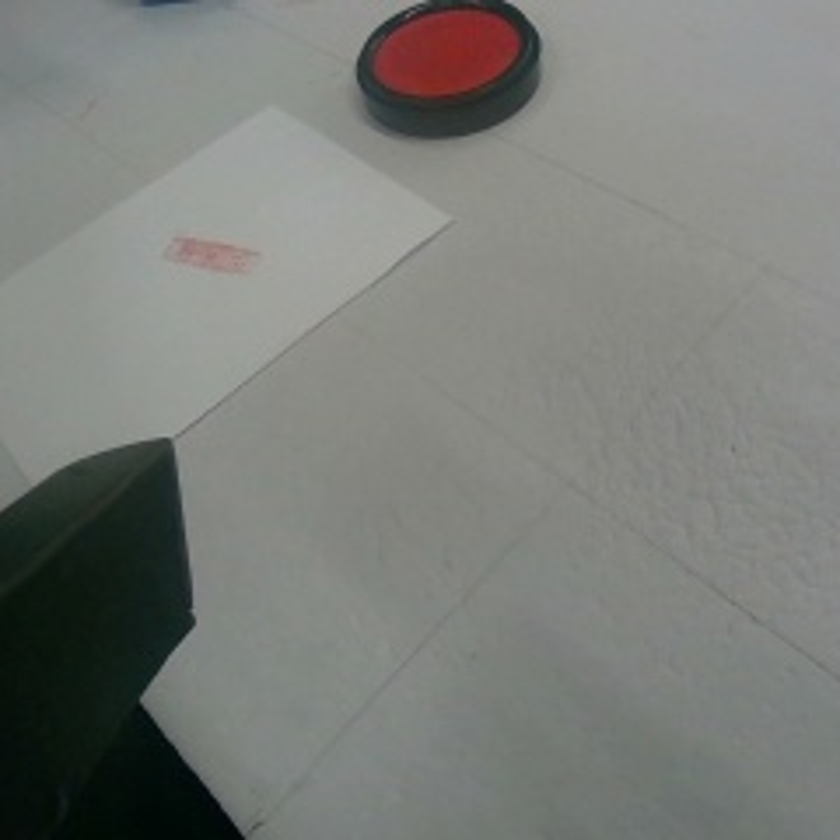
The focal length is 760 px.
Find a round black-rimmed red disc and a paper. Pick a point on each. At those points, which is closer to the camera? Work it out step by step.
Round black-rimmed red disc: at (449, 57), depth ≈ 27.9 cm
Paper: at (120, 334), depth ≈ 24.2 cm
Depths: 24.2 < 27.9
Answer: paper
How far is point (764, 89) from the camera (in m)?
0.268
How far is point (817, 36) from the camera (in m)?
0.280
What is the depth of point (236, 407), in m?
0.221
